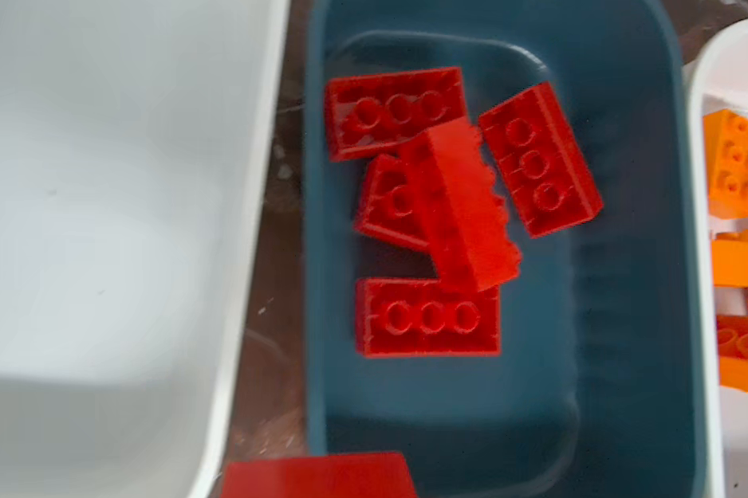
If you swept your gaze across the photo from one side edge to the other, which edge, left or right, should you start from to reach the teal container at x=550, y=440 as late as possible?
left
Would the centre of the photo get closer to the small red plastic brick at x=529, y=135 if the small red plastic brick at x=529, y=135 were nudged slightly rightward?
no
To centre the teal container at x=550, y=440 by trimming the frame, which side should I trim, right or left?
left
